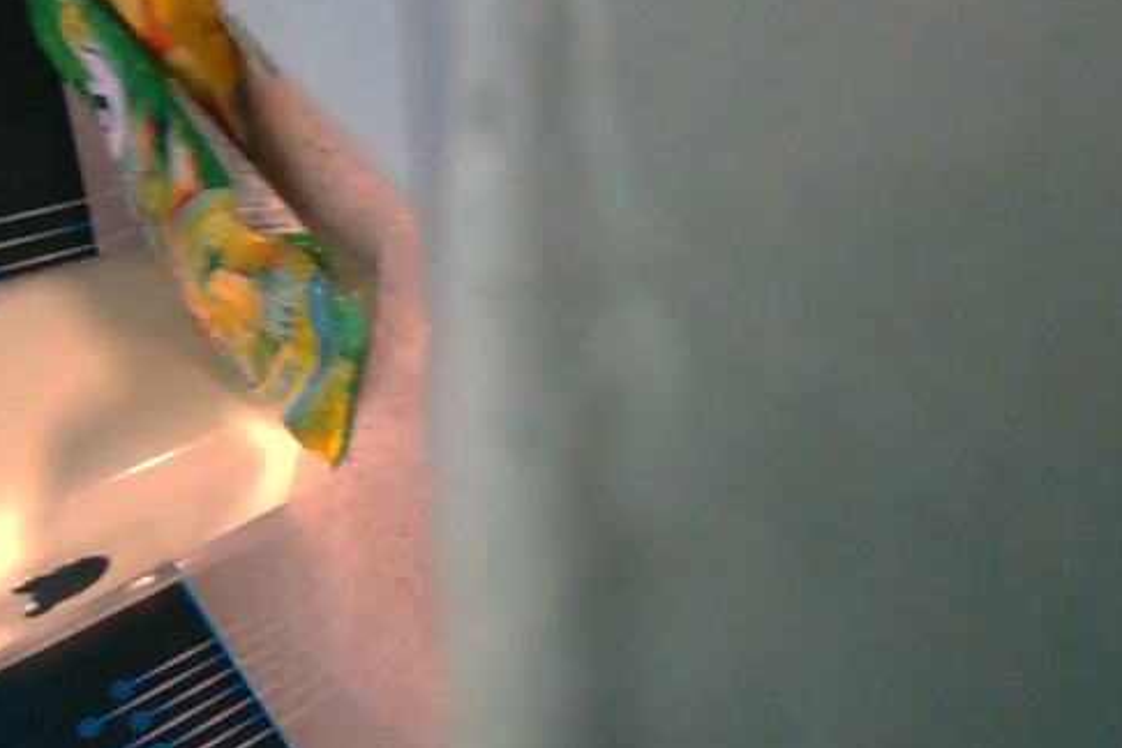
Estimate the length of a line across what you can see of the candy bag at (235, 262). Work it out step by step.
True size ≈ 18.0 cm
Edges: (30, 20), (355, 404)
Apparent size = √((355 - 30)² + (404 - 20)²) = 503 px
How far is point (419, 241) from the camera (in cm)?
27.1
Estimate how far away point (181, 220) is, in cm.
29.7
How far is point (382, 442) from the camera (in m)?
0.357
